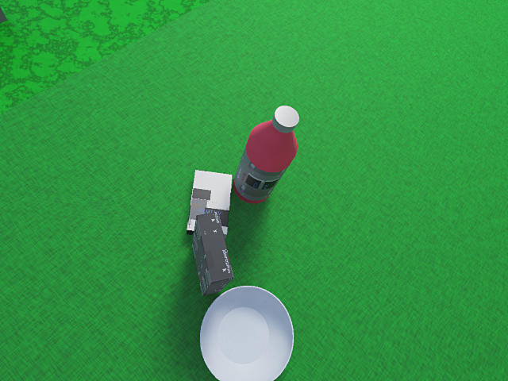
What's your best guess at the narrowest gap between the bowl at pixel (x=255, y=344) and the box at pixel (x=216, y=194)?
8 cm
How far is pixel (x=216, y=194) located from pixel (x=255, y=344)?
23 cm
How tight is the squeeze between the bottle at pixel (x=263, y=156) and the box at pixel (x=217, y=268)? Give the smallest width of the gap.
9 cm
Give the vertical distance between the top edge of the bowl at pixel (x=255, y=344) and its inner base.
3 cm
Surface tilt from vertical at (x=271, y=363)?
48 degrees
